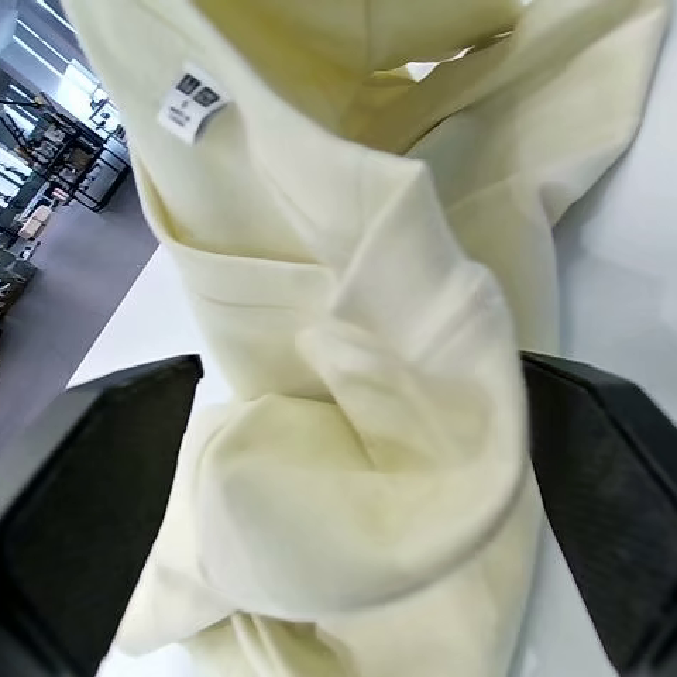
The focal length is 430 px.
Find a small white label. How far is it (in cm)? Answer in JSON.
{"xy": [195, 98], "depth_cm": 9.2}
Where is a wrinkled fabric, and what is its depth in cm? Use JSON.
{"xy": [354, 219], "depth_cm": 8.1}
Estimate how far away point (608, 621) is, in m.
0.06
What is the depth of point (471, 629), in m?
0.10
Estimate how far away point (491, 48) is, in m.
0.21
